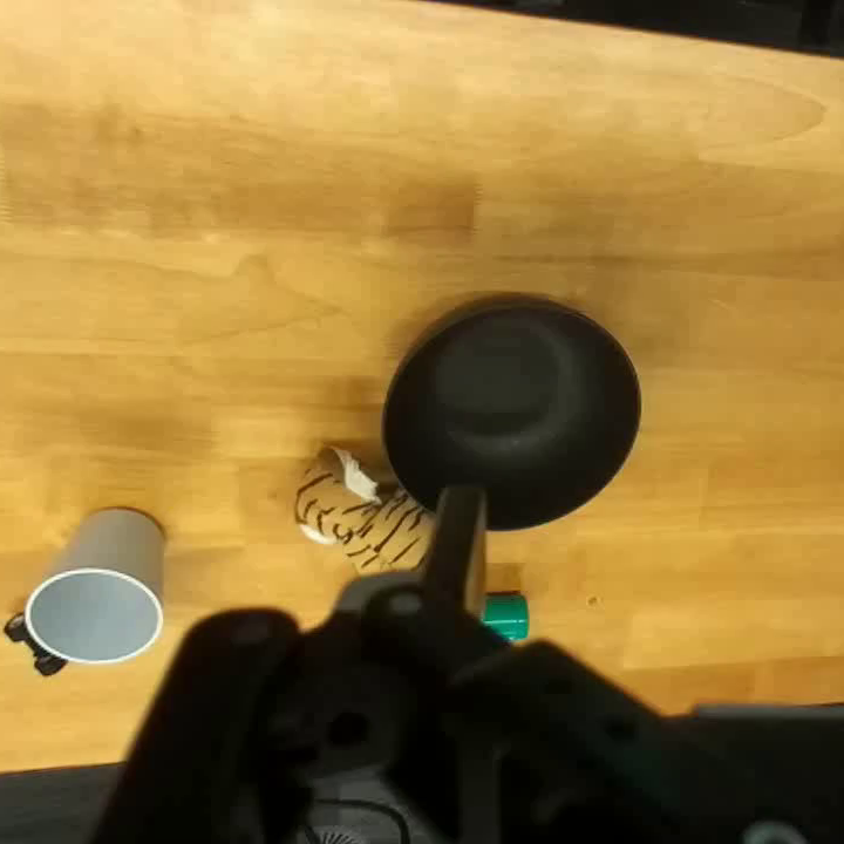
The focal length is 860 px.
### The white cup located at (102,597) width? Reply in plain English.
A gripper closing on the white cup located at (102,597) needs an opening of about 7.5 cm.

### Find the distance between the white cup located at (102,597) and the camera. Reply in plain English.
The white cup located at (102,597) appears at a camera distance of 60.1 cm.

